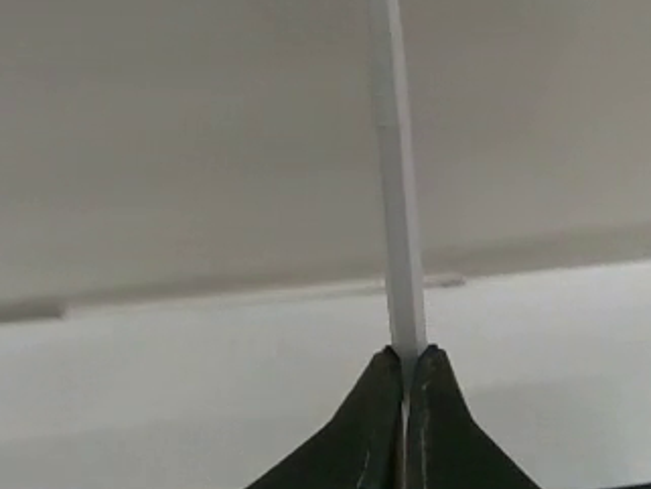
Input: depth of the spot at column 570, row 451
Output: 0.384 m
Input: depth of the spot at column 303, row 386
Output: 0.427 m
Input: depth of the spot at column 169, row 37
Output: 0.295 m
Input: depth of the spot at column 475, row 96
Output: 0.325 m
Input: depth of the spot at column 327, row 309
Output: 0.449 m
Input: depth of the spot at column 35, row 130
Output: 0.340 m
